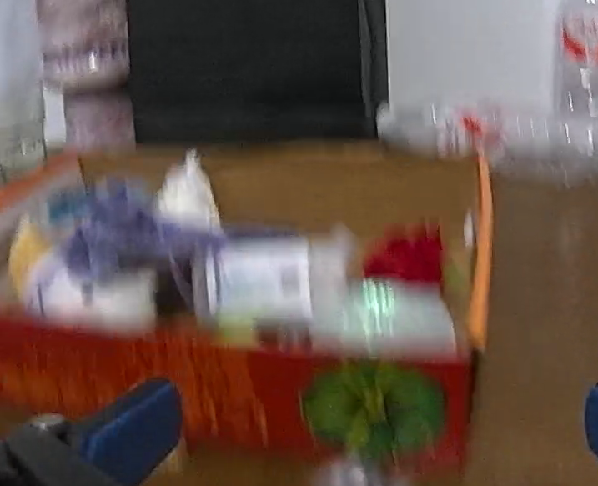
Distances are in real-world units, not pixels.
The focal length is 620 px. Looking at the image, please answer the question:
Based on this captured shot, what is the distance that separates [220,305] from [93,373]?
0.274ft

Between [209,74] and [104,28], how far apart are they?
14.8cm

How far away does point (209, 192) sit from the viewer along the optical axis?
472 mm

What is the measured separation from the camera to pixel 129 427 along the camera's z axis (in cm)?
10.3

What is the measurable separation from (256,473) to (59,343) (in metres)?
0.108

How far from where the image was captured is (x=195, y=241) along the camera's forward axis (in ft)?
1.101

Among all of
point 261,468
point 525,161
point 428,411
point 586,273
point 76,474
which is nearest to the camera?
point 76,474

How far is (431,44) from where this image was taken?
2.069 ft

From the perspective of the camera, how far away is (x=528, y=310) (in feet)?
1.191

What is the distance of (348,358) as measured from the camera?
232 millimetres

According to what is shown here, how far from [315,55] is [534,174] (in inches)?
9.22

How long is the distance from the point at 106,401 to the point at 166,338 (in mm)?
63

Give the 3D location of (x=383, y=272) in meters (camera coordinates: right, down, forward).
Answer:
(0.047, 0.016, 0.343)

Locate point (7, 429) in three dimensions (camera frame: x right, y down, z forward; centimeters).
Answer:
(-16.2, 10.0, 30.2)

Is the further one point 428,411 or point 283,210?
point 283,210

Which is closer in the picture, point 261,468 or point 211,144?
point 261,468

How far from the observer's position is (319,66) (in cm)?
56.3

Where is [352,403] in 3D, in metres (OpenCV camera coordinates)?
(0.020, 0.064, 0.242)

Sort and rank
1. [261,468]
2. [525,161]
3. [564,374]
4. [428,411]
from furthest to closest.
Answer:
[525,161] → [564,374] → [261,468] → [428,411]

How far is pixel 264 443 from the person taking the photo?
0.269 metres

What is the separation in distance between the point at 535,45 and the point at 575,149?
5.45 inches

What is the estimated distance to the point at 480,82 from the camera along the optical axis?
63.0 centimetres

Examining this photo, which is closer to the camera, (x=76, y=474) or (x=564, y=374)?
(x=76, y=474)
